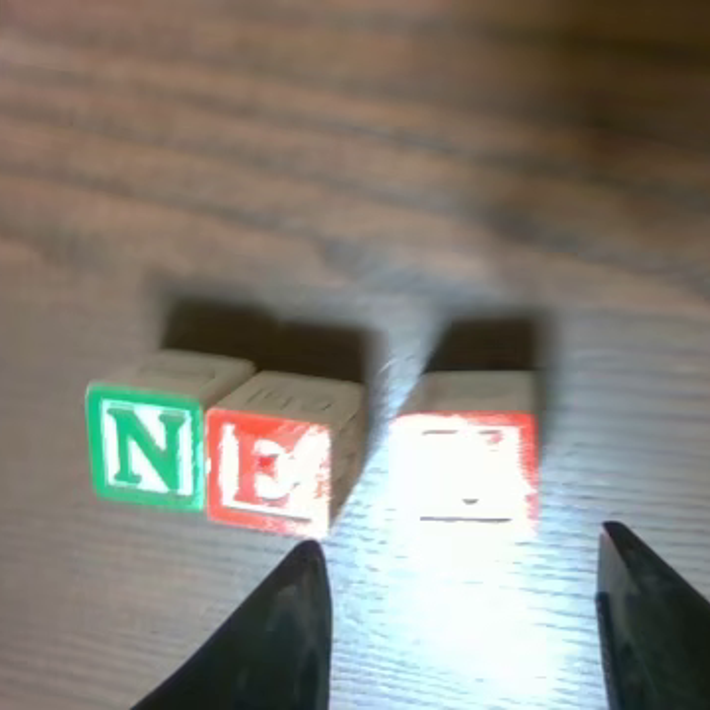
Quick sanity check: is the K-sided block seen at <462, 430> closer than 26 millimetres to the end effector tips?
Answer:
No
